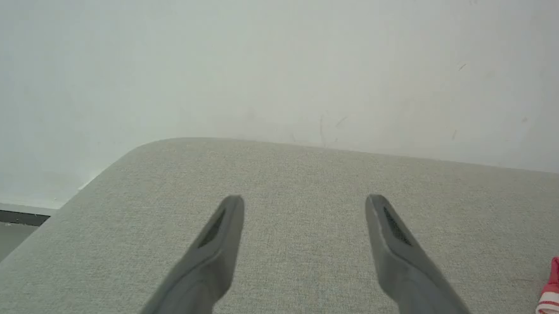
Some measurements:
depth of pixel <480, 69> - 20.5 inches
farthest of pixel <414, 87> and pixel <465, 178> - pixel <414, 87>
nearer to lens (pixel <307, 87> / pixel <38, 211>) - pixel <307, 87>
distance from camera to pixel <336, 141> - 25.3 inches
pixel <338, 116> distance from viewpoint - 24.1 inches
pixel <338, 116> → pixel <414, 87> length - 6.0 inches
